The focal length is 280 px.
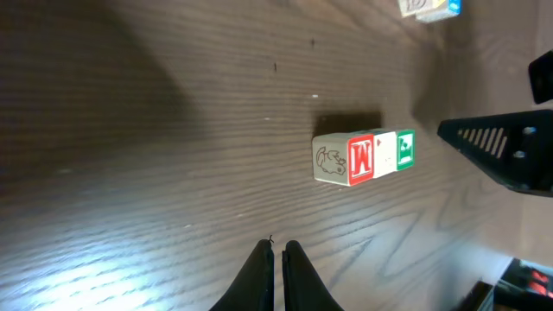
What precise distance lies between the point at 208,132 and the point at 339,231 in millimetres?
136

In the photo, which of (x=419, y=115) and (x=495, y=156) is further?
(x=419, y=115)

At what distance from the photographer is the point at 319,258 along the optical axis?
210 mm

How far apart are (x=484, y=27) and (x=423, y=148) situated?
256 millimetres

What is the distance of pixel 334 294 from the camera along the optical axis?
226mm

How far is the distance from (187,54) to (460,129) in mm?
241

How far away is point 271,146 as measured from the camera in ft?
0.56

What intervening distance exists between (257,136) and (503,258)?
2.492ft

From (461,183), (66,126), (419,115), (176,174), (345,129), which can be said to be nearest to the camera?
(66,126)

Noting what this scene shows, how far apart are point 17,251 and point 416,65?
1.074 feet

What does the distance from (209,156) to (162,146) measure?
0.03 meters

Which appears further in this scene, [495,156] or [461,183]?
[461,183]

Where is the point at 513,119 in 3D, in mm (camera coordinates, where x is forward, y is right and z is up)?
(232, 197, 30)

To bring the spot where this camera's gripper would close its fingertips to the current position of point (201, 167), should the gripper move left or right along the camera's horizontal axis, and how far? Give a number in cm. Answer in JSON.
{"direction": "left", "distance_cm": 3.8}

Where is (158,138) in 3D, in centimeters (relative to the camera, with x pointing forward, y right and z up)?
(12.9, -5.5, 0.8)

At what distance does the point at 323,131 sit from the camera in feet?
0.66

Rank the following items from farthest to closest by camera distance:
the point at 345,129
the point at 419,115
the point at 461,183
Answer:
the point at 461,183 > the point at 419,115 > the point at 345,129

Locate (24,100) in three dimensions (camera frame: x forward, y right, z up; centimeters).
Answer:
(9.8, -9.0, 2.0)

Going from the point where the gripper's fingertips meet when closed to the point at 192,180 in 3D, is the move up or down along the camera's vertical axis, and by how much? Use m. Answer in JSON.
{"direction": "up", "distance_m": 0.021}

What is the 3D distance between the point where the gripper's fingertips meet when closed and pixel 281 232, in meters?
0.09

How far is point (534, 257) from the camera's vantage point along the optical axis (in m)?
0.74

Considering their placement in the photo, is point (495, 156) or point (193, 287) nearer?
point (193, 287)

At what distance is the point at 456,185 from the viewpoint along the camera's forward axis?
0.39 metres

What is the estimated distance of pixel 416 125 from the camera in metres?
0.30

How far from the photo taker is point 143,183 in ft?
0.41

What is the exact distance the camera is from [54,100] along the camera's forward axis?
4.08 inches

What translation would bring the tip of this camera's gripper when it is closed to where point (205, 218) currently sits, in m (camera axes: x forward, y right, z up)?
(0.052, -0.037, 0.001)
